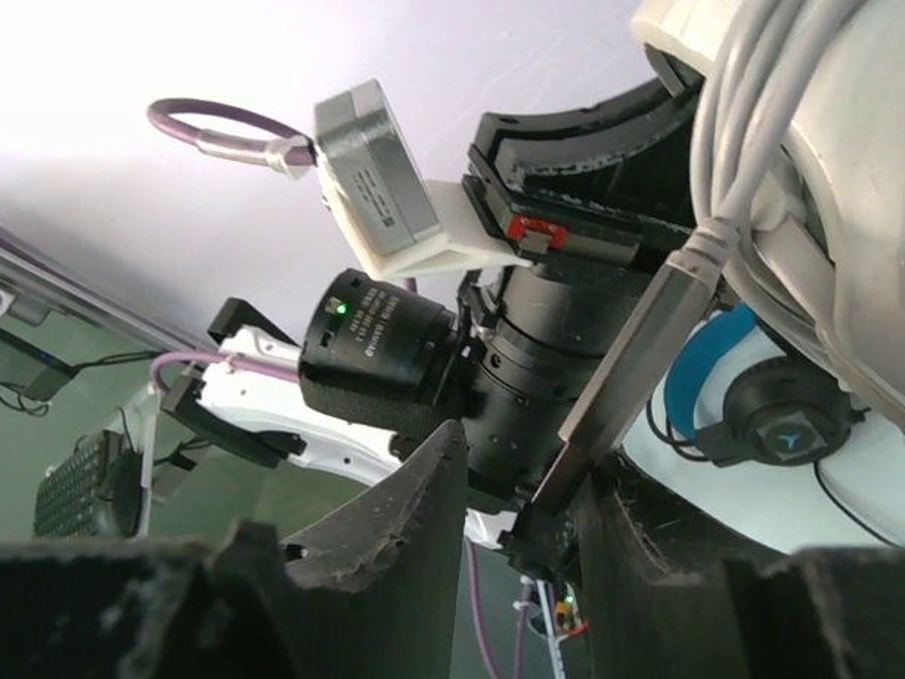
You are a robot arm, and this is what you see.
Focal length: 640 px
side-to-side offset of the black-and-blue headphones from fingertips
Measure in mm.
Right by 211 mm.
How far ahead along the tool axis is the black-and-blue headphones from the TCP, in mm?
200 mm.
